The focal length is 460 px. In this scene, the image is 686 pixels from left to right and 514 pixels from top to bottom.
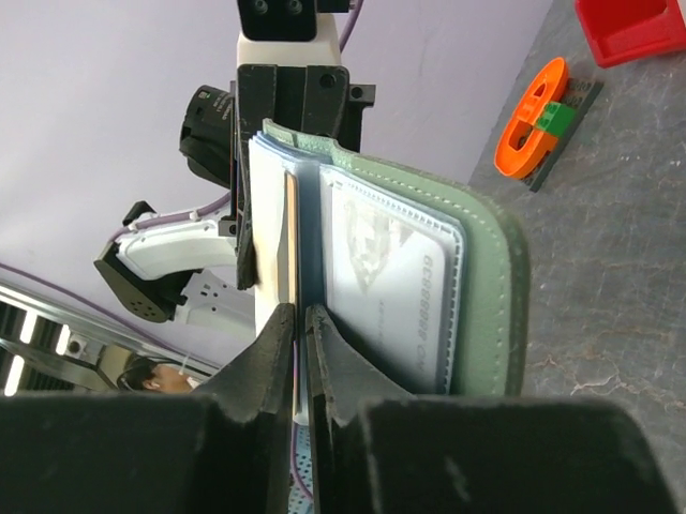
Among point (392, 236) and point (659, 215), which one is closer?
point (392, 236)

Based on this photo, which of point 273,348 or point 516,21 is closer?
point 273,348

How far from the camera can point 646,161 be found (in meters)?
0.39

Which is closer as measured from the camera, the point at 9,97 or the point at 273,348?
the point at 273,348

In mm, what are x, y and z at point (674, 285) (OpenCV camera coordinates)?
(212, 18, 315)

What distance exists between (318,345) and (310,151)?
64mm

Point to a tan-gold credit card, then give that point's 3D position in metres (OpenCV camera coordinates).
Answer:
(292, 246), at (-0.016, -0.003, 0.140)

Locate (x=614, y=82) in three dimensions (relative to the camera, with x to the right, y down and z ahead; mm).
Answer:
(269, -173, 482)

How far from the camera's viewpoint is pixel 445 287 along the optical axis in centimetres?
9.5

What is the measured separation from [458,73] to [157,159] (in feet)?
1.89

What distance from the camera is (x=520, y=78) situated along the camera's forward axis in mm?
761

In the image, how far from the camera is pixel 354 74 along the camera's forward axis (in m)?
0.85

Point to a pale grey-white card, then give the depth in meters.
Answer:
(388, 284), 0.111 meters

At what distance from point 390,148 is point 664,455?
0.69 metres

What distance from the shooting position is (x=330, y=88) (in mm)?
232

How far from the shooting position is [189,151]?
0.33 meters

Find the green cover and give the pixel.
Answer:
[493,289]

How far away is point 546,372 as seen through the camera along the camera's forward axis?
40.4cm

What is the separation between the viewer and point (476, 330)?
0.09 metres

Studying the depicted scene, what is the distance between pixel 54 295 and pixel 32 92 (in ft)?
1.31
